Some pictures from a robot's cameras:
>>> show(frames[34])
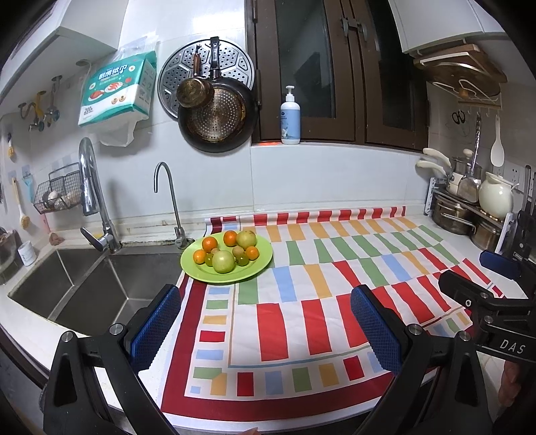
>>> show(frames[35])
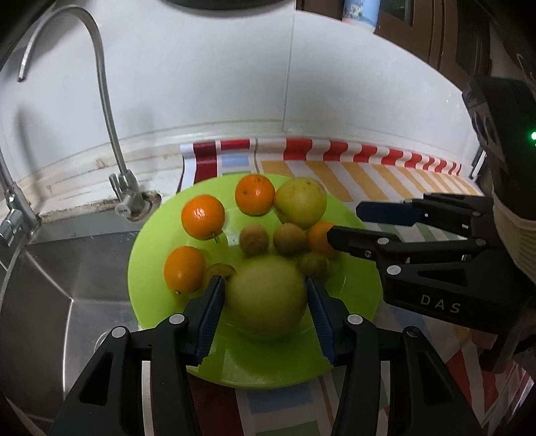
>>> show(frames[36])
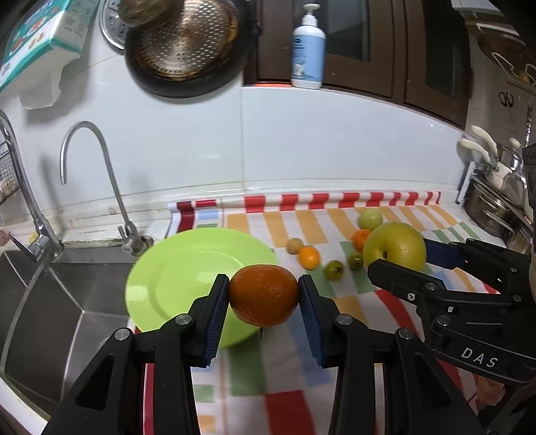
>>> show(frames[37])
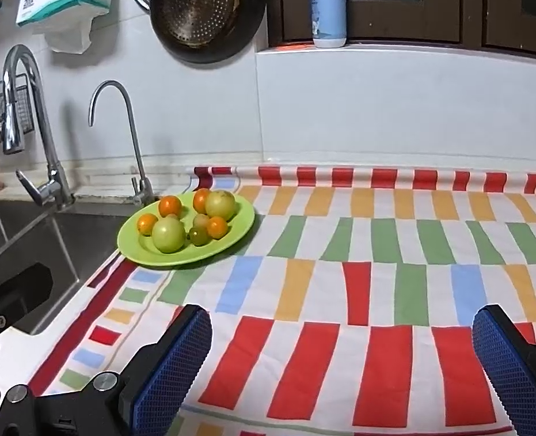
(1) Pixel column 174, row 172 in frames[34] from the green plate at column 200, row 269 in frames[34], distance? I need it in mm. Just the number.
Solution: 331
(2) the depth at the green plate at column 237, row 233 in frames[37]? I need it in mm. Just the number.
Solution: 495
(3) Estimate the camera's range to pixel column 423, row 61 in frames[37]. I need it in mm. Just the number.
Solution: 506
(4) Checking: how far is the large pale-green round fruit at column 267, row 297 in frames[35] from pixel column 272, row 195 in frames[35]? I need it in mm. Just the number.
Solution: 121
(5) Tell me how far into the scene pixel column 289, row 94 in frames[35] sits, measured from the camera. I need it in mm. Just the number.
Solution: 257
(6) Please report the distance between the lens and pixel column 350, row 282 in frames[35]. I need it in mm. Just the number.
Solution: 155
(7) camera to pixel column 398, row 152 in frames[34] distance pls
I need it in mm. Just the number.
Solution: 607
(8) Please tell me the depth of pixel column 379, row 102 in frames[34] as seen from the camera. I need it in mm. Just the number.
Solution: 576
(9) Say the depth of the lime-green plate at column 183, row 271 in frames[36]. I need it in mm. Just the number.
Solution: 290
